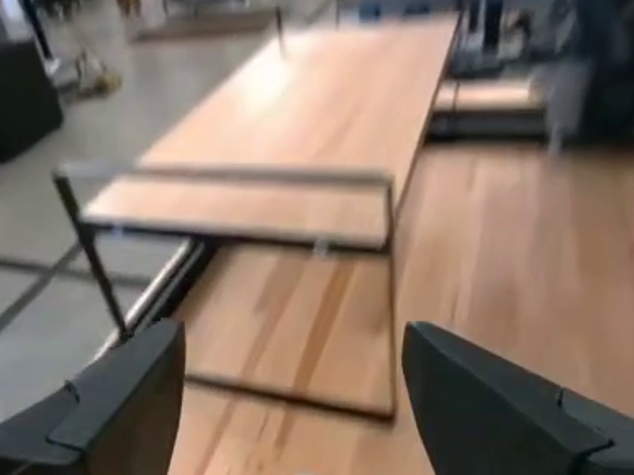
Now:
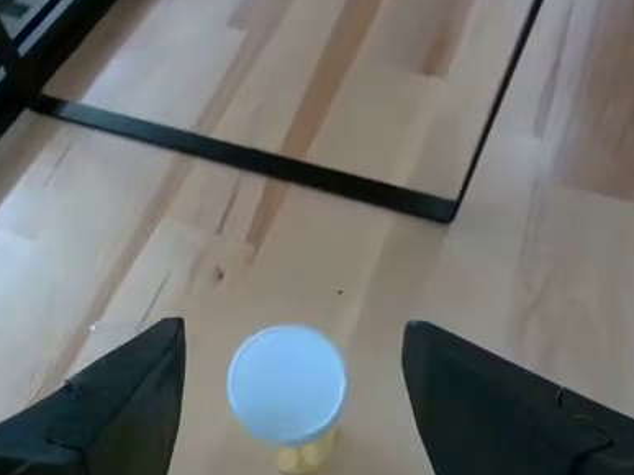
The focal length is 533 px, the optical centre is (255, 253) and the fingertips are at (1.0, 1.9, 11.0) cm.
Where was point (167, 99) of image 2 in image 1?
[222, 361]
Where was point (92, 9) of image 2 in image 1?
[170, 309]
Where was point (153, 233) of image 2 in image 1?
[219, 445]
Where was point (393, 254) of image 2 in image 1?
[362, 449]
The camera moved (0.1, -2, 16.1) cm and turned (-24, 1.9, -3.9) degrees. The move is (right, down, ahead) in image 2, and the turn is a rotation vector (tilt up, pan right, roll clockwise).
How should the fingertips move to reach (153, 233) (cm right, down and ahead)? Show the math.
In image 1: (219, 445)
Lens distortion: small
With the camera's turn undone = (219, 445) rotated by (24, -1.9, 3.9) degrees = (199, 211)
Shift in x = 199 - 153 = 46 px
Pixels from centre = 199 - 255 = -56 px
Depth = (focal length * move right - pixels from centre * move ahead) / shift = (533 * 0.1 - (-56) * 16.1) / 46 = (53.3 - (-901.6)) / 46 = 954.9 / 46 = 20.8 cm
Right of the camera = (x - centre x) * depth / focal length = (153 - 255) * 20.8 / 533 = -4.0 cm
Down from the camera = (y - centre y) * depth / focal length = (233 - 253) * 20.8 / 533 = -0.8 cm
From the fingertips = (right, down, depth) - fingertips = (-4.0, -0.8, 20.8) - (1.0, 1.9, 11.0) = (-5.0, -2.7, 9.8) cm
If I closed now, would that point be between the fingertips? no
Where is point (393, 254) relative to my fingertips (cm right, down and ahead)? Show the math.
In image 1: (362, 449)
Lens distortion: small
With the camera's turn undone = (362, 449) rotated by (24, -1.9, 3.9) degrees = (332, 223)
Shift in x = 332 - 393 = -61 px
Pixels from centre = 332 - 255 = 77 px
Depth = (focal length * move right - pixels from centre * move ahead) / shift = (533 * 0.1 - 77 * 16.1) / (-61) = (53.3 - 1239.7) / (-61) = -1186.4 / (-61) = 19.4 cm
Right of the camera = (x - centre x) * depth / focal length = (393 - 255) * 19.4 / 533 = 5.0 cm
Down from the camera = (y - centre y) * depth / focal length = (254 - 253) * 19.4 / 533 = 0.0 cm
From the fingertips = (right, down, depth) - fingertips = (5.0, 0.0, 19.4) - (1.0, 1.9, 11.0) = (4.0, -1.9, 8.4) cm
If I closed now, would that point be between the fingertips? no
